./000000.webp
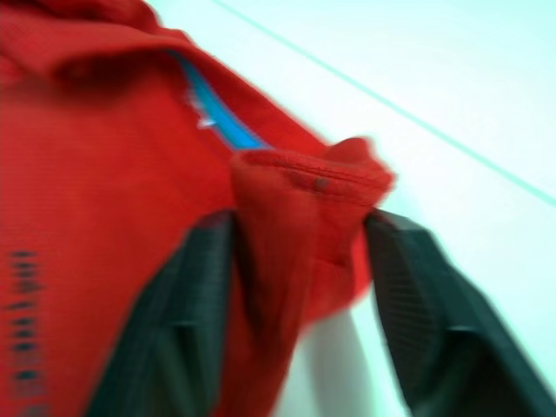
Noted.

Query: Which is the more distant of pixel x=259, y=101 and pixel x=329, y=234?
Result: Pixel x=259, y=101 is farther.
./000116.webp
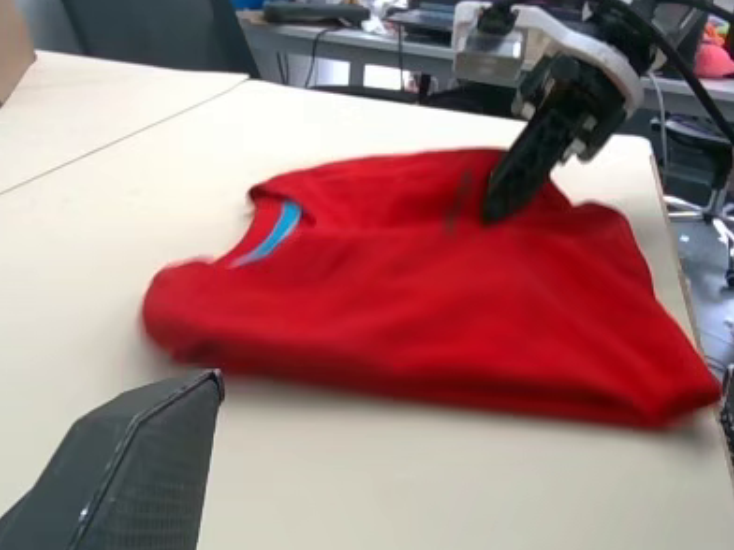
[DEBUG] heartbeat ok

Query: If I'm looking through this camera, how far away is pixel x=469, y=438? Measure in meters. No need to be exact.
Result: That's 0.25 m.
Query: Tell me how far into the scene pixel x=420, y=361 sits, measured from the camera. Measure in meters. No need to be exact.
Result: Estimated at 0.28 m.
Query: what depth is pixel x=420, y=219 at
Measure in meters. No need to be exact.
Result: Roughly 0.42 m.
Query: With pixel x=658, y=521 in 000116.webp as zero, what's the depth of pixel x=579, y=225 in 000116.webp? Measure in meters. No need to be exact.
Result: Something like 0.19 m.
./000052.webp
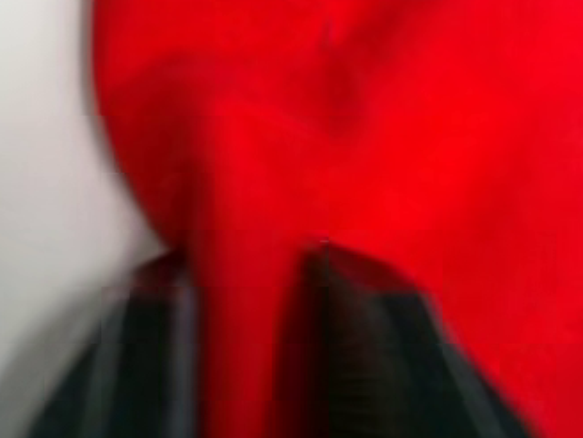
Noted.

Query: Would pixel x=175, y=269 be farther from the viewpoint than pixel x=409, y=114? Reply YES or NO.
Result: NO
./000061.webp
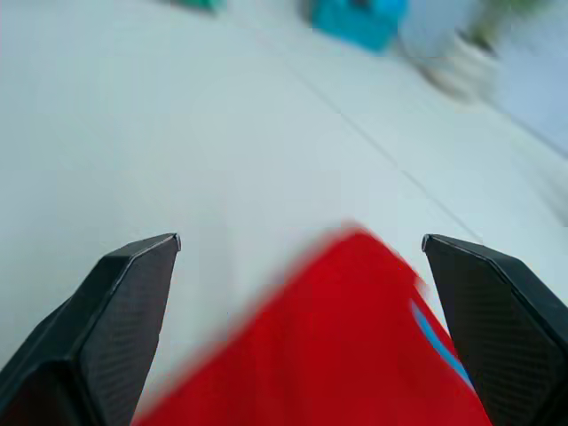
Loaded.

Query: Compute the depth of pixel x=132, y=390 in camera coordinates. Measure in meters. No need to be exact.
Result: Around 0.07 m.
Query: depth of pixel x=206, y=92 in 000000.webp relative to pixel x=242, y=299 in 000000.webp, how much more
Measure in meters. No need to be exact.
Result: Something like 0.07 m.
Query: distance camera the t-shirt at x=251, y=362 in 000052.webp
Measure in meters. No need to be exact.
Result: It's 0.08 m away.
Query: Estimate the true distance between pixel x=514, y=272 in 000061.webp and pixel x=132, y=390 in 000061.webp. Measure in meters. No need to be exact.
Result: They're about 0.08 m apart.
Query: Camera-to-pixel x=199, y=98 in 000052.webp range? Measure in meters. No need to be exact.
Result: Close to 0.10 m.
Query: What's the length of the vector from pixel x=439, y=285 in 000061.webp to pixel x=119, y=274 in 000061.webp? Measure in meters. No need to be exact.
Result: Around 0.08 m, point to point.
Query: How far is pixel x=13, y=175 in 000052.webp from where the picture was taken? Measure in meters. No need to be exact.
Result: Estimated at 0.10 m.
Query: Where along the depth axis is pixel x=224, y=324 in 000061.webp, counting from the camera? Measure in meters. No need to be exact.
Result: Pixel x=224, y=324 in 000061.webp sits about 0.17 m away.
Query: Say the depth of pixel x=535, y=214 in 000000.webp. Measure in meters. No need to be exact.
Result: 0.14 m.
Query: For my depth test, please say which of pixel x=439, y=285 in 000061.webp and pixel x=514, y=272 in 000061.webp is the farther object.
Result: The more distant is pixel x=439, y=285 in 000061.webp.
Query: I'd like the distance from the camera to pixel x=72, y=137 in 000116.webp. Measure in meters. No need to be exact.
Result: It's 0.54 m away.
